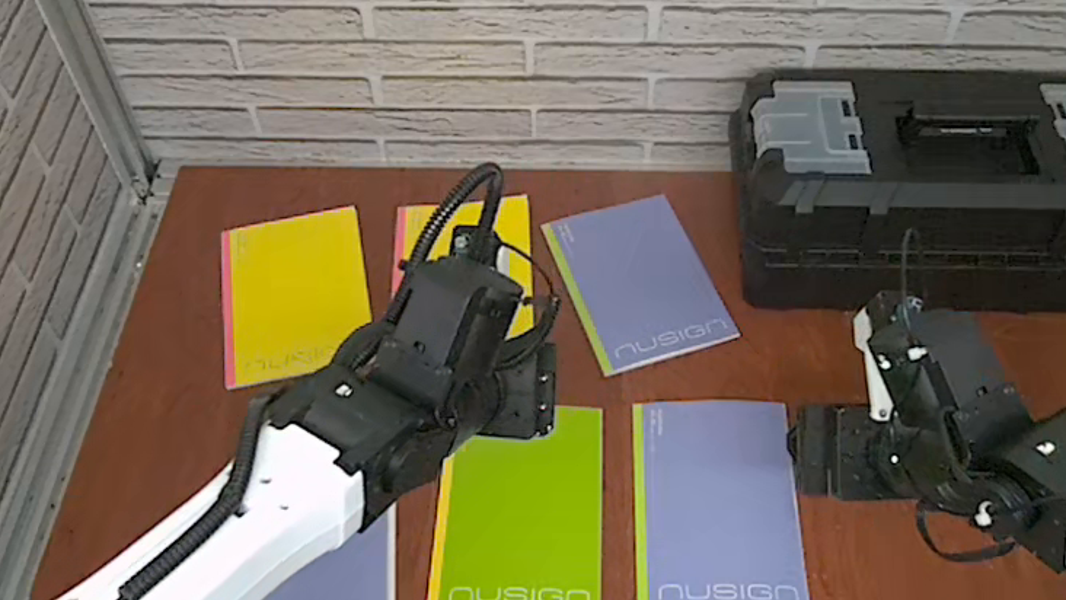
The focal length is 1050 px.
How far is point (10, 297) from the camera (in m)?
1.012
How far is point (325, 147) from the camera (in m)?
1.249
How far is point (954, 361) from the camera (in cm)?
62.7
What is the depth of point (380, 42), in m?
1.148
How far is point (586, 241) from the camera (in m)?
1.159
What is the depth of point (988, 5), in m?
1.108
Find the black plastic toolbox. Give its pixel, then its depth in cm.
(1008, 191), 98.1 cm
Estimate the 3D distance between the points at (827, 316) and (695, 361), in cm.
15.3
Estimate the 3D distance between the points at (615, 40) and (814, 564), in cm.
57.6
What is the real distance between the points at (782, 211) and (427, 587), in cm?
46.5
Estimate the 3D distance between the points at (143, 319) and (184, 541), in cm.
67.9
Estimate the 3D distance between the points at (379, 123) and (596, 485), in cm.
50.8
